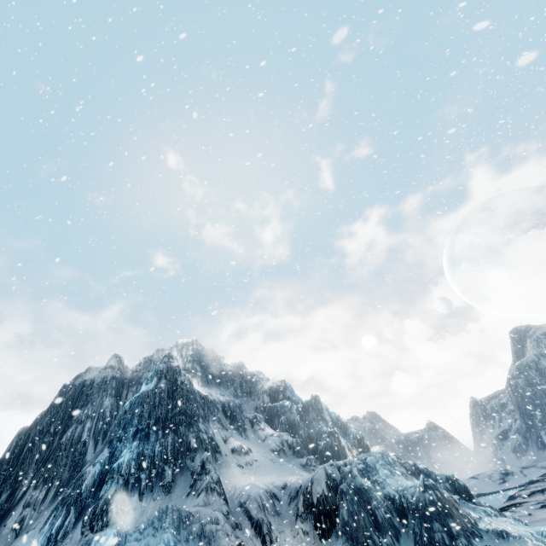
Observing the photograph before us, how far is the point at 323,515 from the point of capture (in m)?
13.9

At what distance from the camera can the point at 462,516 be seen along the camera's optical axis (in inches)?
480

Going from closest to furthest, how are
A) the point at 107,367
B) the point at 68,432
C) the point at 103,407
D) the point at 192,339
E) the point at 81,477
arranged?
1. the point at 81,477
2. the point at 68,432
3. the point at 103,407
4. the point at 107,367
5. the point at 192,339

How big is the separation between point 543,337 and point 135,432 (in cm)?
10556

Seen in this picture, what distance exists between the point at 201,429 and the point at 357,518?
1550 centimetres

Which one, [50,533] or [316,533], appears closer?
[316,533]

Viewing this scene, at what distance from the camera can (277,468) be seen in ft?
75.6

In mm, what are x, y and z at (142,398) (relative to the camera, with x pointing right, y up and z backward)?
(-12097, -11624, -25219)

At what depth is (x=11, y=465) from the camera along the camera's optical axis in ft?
86.9

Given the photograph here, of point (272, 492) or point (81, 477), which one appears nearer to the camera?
point (272, 492)

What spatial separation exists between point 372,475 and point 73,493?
68.4 ft

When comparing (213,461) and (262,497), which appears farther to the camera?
(213,461)

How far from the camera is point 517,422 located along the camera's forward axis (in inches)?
2857

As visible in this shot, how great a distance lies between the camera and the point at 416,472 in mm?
16797

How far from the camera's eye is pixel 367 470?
16.0m

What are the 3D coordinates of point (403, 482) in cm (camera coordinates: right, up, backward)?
(721, -1154, -1504)

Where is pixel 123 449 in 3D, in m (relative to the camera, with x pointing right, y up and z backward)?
(-11.83, -13.92, -21.58)

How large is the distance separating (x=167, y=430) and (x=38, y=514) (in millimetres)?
12171

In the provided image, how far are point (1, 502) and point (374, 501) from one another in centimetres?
3146

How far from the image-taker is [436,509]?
12.3 m

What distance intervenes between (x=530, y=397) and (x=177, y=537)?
306 ft

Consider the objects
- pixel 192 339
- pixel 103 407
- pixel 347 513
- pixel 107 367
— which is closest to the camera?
pixel 347 513

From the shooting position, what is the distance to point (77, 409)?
31.5m
